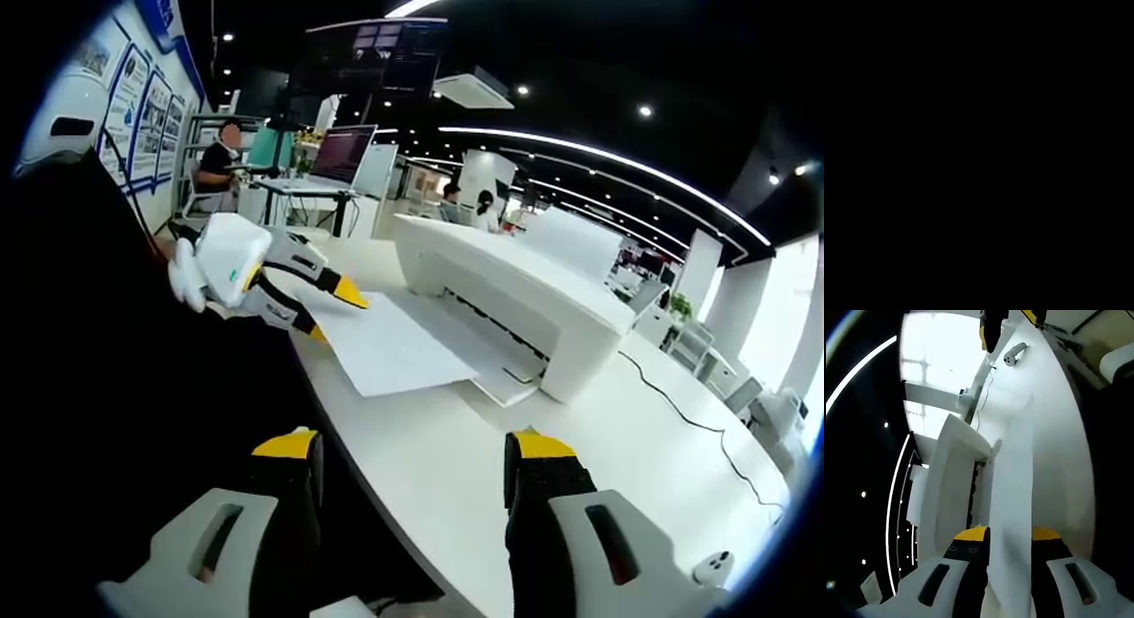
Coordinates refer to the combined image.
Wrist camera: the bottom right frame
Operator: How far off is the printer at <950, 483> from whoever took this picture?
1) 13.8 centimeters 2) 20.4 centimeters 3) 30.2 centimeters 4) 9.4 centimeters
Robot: 3)
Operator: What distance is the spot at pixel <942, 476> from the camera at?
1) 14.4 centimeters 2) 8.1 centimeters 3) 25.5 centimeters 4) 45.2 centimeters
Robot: 3)
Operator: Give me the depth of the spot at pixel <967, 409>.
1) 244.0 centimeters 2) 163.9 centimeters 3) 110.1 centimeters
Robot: 1)
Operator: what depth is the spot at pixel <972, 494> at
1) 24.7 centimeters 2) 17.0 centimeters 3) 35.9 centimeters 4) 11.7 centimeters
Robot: 3)
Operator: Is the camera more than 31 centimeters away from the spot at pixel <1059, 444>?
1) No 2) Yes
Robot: 1)
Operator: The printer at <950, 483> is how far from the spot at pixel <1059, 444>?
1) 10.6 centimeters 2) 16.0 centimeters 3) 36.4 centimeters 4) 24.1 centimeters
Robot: 4)
